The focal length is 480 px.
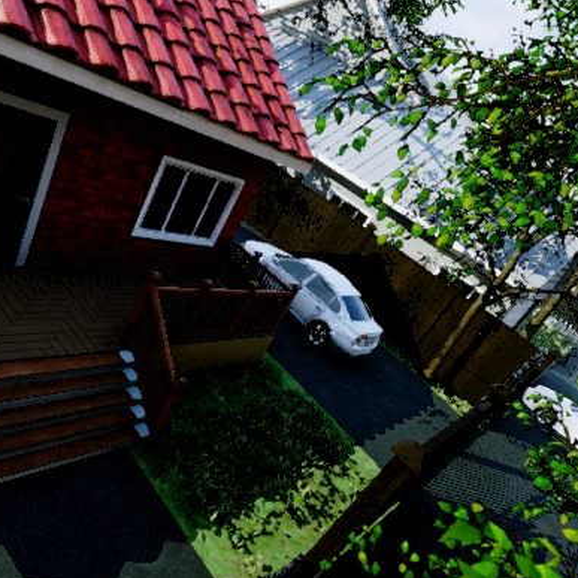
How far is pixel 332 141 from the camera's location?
19.1m

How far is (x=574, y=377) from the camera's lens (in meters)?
27.3

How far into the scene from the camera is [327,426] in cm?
892

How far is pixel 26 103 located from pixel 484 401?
24.2 ft

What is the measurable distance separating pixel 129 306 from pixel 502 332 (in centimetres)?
1059

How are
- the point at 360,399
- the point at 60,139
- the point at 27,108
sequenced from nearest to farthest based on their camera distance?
the point at 27,108, the point at 60,139, the point at 360,399

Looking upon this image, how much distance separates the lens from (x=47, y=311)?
238 inches

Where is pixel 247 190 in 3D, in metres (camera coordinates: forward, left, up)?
(9.34, 0.84, 1.82)

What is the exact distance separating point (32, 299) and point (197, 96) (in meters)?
3.50

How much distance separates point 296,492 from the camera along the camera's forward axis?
22.6ft

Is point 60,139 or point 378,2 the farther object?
point 378,2

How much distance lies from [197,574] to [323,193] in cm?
1588

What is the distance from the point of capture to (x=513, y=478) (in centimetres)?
1153

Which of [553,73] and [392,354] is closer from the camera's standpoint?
[553,73]

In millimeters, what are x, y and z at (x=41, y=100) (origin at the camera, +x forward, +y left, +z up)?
(5718, 2964, 2209)

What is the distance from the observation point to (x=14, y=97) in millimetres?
5443

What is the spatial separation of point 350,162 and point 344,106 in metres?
3.30

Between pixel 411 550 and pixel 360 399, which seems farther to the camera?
pixel 360 399

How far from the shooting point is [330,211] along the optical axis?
16.8 m

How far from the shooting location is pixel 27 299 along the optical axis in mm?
6044

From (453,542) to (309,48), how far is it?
79.1 feet

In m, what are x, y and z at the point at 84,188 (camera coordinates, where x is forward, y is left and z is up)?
(6.77, 2.94, 1.40)

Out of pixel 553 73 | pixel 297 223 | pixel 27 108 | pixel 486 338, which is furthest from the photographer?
pixel 297 223
